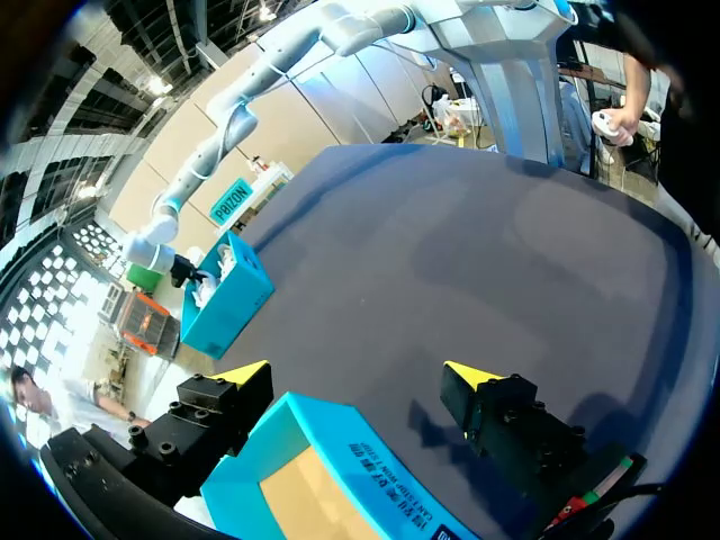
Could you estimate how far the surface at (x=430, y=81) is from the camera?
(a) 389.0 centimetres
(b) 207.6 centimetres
(b) 207.6 centimetres
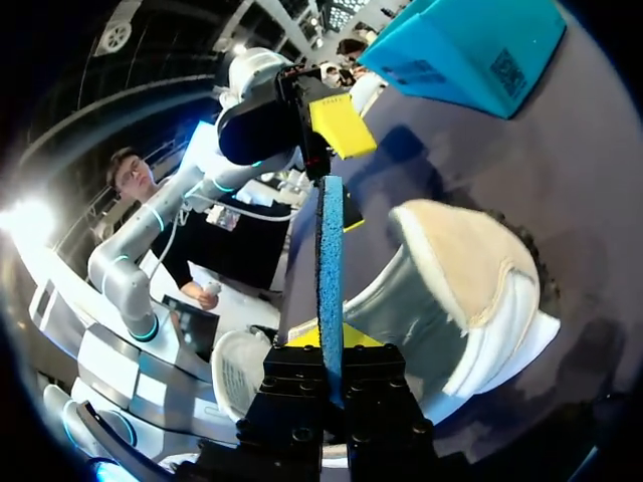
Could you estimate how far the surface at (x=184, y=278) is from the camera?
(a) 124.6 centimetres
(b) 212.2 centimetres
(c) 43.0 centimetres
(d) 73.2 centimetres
(d) 73.2 centimetres
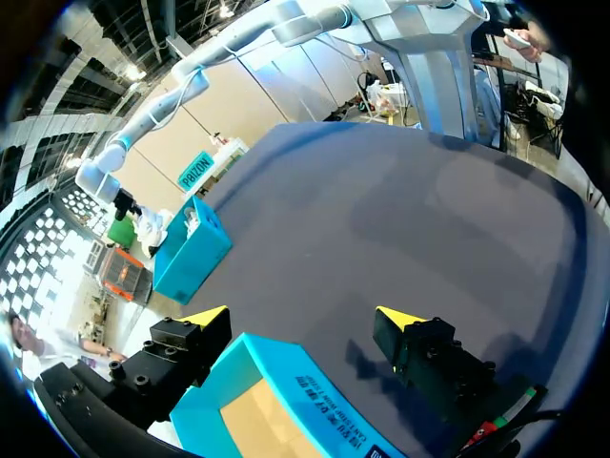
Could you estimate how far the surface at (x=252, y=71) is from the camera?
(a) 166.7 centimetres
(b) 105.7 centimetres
(a) 166.7 centimetres
